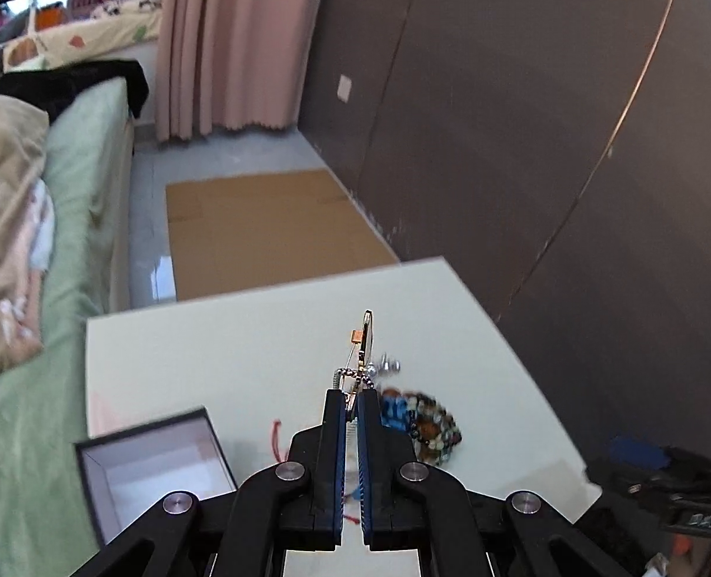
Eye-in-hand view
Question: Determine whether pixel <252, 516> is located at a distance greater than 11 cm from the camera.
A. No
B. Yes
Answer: A

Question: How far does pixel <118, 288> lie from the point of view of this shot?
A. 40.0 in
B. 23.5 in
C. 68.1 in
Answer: B

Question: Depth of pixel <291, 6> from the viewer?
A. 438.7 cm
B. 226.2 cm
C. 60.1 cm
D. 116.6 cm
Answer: D

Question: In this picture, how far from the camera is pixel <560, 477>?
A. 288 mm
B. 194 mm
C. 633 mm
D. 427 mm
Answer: A

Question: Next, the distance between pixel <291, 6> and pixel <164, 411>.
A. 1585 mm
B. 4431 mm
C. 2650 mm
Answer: A

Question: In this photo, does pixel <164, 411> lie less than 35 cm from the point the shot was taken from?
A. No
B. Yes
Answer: B

